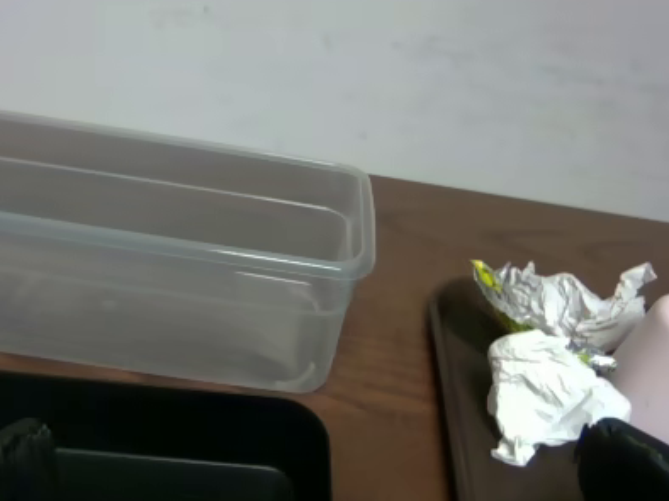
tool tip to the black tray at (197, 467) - 19.8 centimeters
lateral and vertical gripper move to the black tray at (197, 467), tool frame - 5.8 centimeters to the left; 14.1 centimeters down
